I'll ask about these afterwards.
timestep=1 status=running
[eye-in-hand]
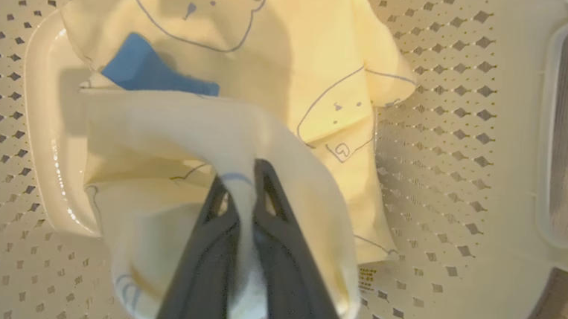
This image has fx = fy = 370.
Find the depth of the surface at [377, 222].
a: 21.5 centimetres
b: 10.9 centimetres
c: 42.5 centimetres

a

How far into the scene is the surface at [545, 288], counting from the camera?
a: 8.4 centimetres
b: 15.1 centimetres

b

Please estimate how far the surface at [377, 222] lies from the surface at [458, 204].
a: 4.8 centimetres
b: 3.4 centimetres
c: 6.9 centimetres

a

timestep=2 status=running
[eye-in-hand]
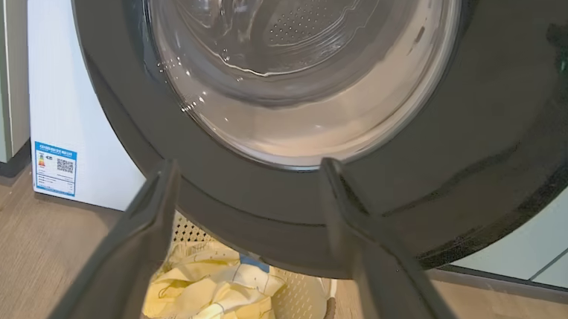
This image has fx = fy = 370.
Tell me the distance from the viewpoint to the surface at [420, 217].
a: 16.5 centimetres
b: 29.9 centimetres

b

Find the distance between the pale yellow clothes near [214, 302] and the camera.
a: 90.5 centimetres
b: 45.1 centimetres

b

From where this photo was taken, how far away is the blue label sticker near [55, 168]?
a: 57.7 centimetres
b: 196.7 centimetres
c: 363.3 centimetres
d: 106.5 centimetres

a

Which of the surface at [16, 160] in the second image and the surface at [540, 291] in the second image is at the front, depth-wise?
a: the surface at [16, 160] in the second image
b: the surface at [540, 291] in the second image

a

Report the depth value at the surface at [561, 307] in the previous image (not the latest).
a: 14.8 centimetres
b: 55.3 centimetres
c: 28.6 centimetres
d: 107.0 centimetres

a

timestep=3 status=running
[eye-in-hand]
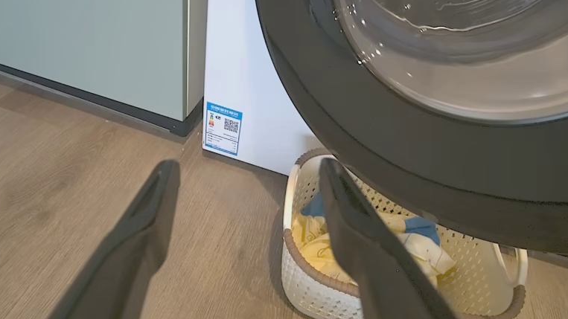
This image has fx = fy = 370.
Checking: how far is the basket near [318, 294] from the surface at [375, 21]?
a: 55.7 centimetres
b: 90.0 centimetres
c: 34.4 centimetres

c

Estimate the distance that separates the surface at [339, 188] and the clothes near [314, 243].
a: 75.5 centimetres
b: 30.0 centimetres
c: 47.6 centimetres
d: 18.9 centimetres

c

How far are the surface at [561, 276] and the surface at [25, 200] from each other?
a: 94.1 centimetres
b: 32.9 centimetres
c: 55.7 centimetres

a

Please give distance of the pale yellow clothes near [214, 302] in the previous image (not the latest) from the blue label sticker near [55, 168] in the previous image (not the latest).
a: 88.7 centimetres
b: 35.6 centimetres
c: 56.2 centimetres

b

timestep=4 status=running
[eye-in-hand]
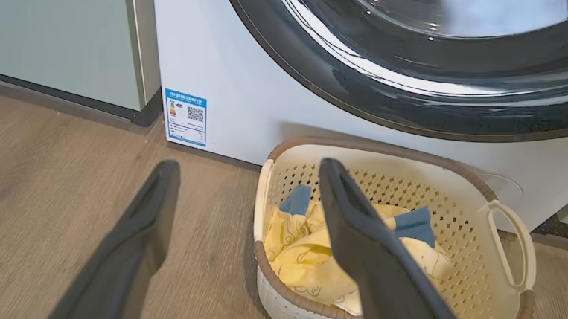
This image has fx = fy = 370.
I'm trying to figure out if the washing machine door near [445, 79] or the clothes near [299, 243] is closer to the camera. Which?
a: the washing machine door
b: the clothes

a

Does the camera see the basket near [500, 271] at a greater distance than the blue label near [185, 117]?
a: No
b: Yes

a

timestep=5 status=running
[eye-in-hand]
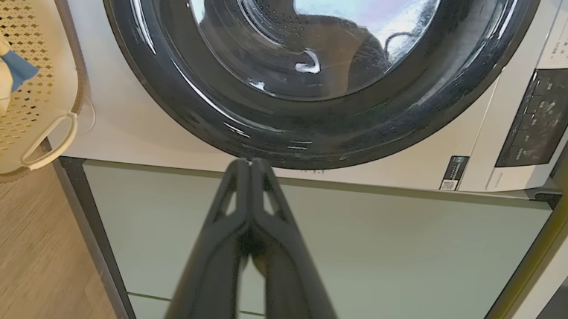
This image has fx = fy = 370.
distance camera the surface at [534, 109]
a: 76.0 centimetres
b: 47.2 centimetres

b

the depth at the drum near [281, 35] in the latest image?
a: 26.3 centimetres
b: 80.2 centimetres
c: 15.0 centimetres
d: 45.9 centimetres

d

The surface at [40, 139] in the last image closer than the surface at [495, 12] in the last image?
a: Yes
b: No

b

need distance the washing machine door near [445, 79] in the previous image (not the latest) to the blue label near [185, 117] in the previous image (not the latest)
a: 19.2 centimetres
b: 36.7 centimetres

b

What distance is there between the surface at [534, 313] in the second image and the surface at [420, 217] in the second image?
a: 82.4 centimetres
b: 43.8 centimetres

a

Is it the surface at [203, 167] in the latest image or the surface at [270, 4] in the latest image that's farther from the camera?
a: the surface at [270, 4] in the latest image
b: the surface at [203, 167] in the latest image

b

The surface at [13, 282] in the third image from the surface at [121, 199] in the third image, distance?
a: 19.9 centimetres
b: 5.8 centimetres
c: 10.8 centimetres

a

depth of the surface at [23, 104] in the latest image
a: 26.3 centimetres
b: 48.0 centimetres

b

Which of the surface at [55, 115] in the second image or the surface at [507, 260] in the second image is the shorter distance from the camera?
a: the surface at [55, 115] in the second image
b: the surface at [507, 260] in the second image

a

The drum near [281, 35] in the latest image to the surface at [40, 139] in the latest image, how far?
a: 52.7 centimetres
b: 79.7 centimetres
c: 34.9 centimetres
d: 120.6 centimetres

c

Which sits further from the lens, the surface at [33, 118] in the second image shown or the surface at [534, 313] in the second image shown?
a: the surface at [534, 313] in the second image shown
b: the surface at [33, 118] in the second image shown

a

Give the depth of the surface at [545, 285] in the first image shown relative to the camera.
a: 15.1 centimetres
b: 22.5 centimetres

a

